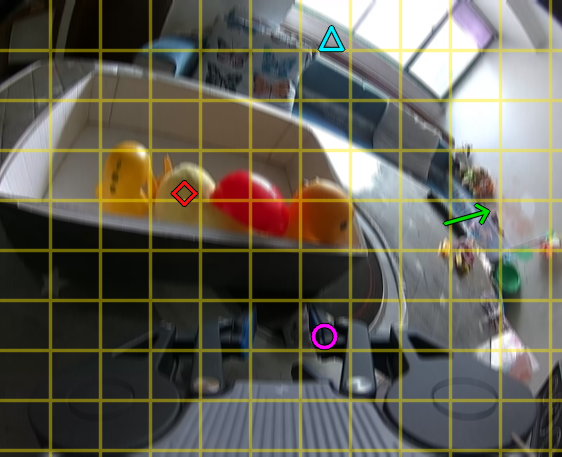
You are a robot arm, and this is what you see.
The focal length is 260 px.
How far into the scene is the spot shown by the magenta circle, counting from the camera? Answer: Roughly 4.3 inches from the viewpoint.
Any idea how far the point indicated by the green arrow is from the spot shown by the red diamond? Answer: About 89.3 inches apart.
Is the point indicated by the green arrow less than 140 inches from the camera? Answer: yes
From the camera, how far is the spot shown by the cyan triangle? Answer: The spot shown by the cyan triangle sits about 69.5 inches away.
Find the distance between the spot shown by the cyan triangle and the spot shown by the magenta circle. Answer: Best guess: 101.1 inches.
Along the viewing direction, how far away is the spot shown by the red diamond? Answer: Maybe 6.4 inches.
